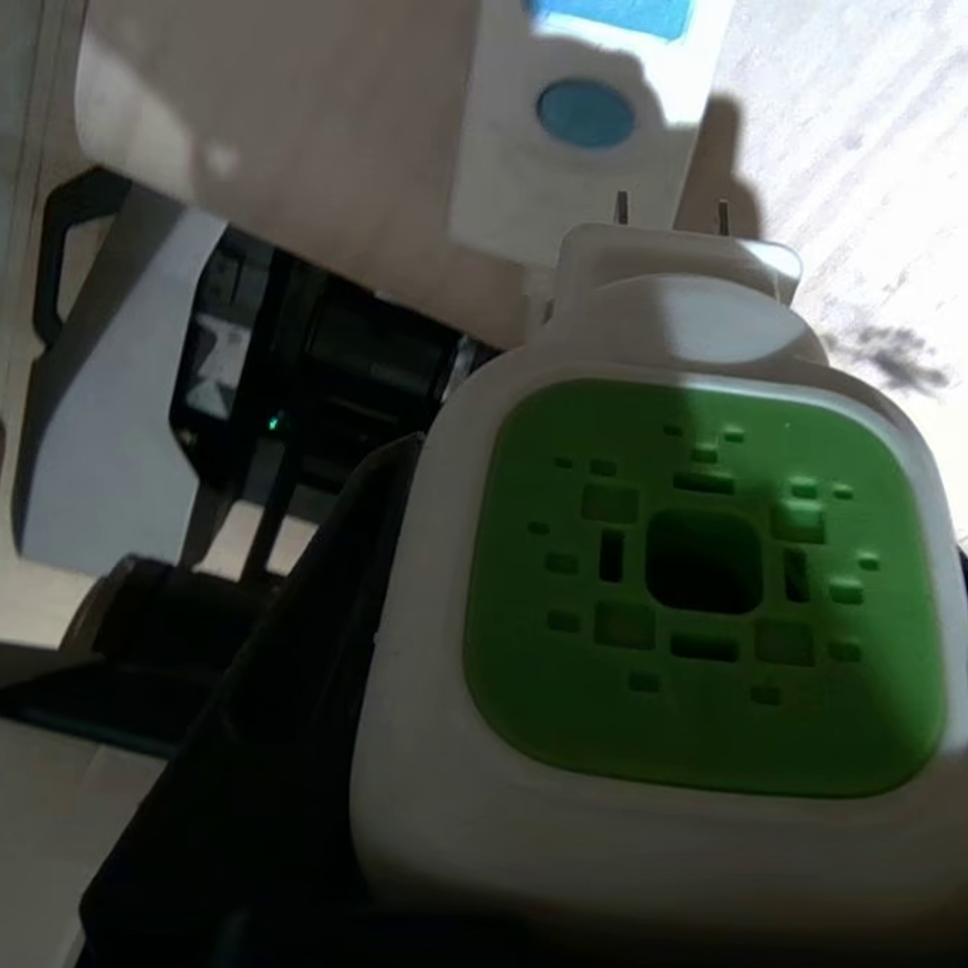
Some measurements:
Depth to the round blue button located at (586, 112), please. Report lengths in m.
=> 0.216m
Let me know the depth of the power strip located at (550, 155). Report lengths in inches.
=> 8.8in
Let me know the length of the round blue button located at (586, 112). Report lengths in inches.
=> 0.9in
